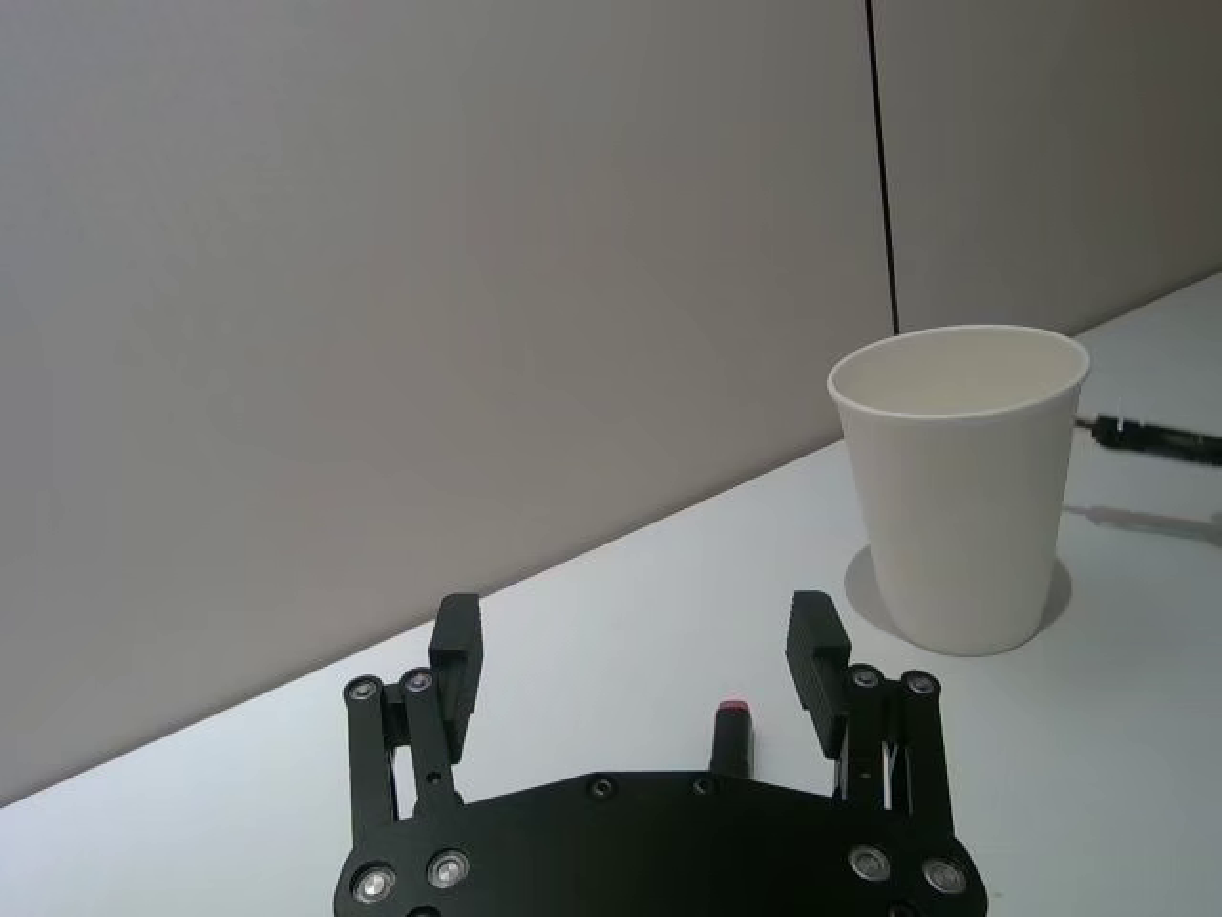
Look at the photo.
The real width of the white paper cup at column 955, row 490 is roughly 0.076 m.
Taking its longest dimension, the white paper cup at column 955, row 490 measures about 0.131 m.
